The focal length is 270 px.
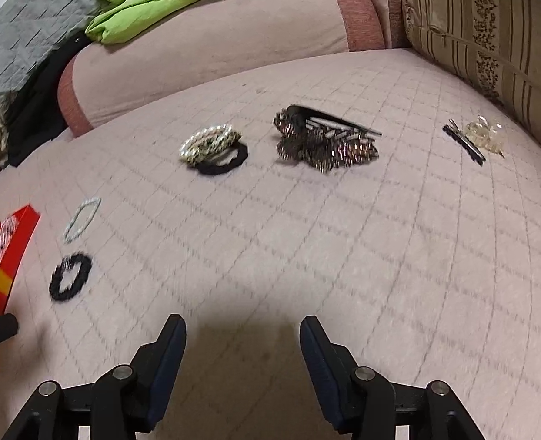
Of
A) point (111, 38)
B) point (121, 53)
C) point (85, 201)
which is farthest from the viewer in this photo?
point (121, 53)

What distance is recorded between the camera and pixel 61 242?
0.805 ft

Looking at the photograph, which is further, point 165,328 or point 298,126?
point 298,126

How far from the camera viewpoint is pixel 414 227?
0.168 metres

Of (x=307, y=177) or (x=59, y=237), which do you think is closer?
(x=307, y=177)

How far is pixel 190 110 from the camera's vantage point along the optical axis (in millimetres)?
373

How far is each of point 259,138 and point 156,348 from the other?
0.240 m

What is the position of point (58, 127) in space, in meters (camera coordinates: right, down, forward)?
(-0.583, -0.288, 0.548)

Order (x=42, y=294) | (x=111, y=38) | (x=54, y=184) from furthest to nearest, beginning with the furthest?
1. (x=111, y=38)
2. (x=54, y=184)
3. (x=42, y=294)

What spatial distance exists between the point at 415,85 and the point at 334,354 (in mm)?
393

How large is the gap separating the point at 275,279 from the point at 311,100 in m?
0.243

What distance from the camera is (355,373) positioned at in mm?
65

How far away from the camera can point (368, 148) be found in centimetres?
20.8

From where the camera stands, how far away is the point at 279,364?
130mm

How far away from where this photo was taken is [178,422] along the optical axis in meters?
0.112

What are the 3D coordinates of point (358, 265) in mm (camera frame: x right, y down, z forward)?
(56, 27, 160)

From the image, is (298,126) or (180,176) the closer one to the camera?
(298,126)

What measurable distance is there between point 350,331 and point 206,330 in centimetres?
8.7

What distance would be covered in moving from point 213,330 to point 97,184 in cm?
27.7

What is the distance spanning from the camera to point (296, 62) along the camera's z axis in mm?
449

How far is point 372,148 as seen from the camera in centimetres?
20.6

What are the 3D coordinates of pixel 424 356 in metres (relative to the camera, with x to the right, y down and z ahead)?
(0.084, 0.068, 0.111)

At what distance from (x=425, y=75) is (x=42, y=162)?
81.6 centimetres
